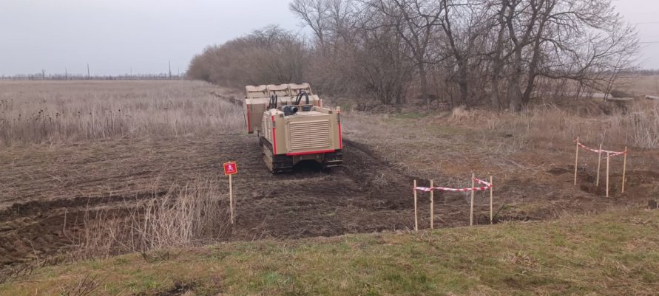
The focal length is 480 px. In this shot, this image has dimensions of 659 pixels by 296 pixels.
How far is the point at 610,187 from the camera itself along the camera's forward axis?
958cm

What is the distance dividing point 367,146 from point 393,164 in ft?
8.99

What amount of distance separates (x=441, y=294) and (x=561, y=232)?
2879 mm

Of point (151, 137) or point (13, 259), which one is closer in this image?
point (13, 259)

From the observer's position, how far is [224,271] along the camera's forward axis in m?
4.74

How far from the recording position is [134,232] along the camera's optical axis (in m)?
7.33

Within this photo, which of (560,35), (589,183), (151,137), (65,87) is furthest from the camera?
(65,87)

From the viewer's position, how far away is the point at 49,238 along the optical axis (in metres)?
7.17

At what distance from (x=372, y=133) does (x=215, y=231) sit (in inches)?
428

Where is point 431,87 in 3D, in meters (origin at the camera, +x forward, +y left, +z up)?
(28.32, -6.05, 3.59)

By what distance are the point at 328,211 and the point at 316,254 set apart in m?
3.02

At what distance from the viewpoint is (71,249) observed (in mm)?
6668

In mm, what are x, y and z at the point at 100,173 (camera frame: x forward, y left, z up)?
(11071, 5346, -589)

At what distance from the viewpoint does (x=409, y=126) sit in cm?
2011

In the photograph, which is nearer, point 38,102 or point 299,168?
point 299,168

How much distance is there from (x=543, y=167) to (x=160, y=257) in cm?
932

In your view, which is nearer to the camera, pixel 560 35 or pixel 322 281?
pixel 322 281

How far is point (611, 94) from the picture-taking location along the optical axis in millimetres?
23513

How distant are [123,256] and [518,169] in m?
8.98

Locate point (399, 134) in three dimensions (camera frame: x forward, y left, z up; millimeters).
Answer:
(17315, -2524, 482)

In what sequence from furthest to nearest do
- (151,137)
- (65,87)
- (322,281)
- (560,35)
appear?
(65,87), (560,35), (151,137), (322,281)

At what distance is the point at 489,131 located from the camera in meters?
17.5

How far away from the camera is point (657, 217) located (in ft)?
22.5
